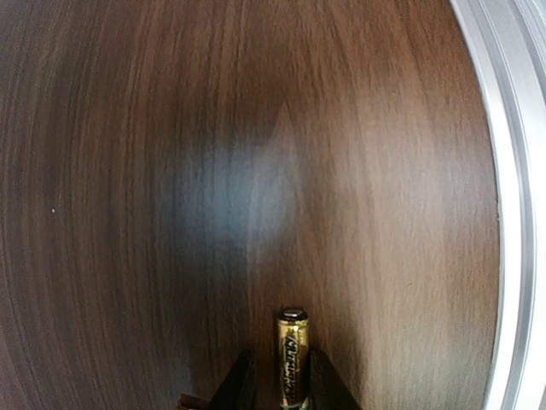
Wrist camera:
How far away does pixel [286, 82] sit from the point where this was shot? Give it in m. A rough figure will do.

I'd say 0.10 m.

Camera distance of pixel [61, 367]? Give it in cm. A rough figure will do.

Maybe 10 cm.

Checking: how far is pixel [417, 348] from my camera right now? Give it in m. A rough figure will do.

I'd say 0.09 m.

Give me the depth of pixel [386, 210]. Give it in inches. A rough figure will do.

I'd estimate 4 in.

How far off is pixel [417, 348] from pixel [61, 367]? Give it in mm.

About 168 mm.

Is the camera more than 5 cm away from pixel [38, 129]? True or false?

true

